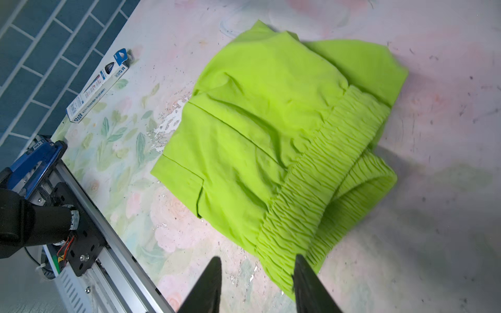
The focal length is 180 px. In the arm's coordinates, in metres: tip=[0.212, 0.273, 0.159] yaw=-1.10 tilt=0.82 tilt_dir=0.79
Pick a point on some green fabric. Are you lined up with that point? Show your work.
Green fabric: pixel (268, 163)
Where the gripper would land if it went straight down: (280, 245)
Error right in the image ≈ -0.010 m
Error up in the image ≈ 0.078 m
Image right, in the arm's axes = (cos(yaw), sin(yaw)) = (cos(-1.10), sin(-1.10)) = (0.454, -0.891)
Image up, in the arm's axes = (-sin(yaw), cos(yaw)) = (0.891, 0.454)
Move = error right × image right + error up × image up = -0.010 × (0.454, -0.891) + 0.078 × (0.891, 0.454) = (0.065, 0.044) m
New position = tip + move = (0.212, 0.273) + (0.065, 0.044) = (0.277, 0.317) m
Length of the move = √(0.065² + 0.044²) = 0.078 m
Lined up (within 0.02 m)? 0.078 ≥ 0.02, so no
